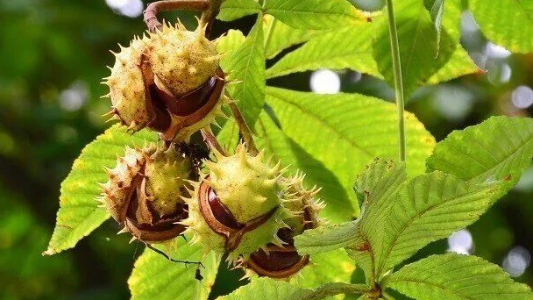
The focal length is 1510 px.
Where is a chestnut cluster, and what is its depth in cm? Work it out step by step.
Pixel: (188, 184)
Edges: (123, 47), (275, 276)
Size in pixels = √((275 − 123)² + (276 − 47)²) = 275 px
Actual size ≈ 13.3 cm
Distance from the camera = focal length × actual size ÷ size in pixels = 1510 × 13.3 ÷ 275 = 73.0 cm
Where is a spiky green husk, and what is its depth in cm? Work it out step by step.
Pixel: (129, 84)
Edges: (129, 128), (133, 39)
Size in pixels = √((133 − 129)² + (128 − 39)²) = 89 px
Actual size ≈ 4.3 cm
Distance from the camera = focal length × actual size ÷ size in pixels = 1510 × 4.3 ÷ 89 = 73.0 cm
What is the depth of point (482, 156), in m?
0.718
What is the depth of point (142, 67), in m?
0.730
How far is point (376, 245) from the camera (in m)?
0.673
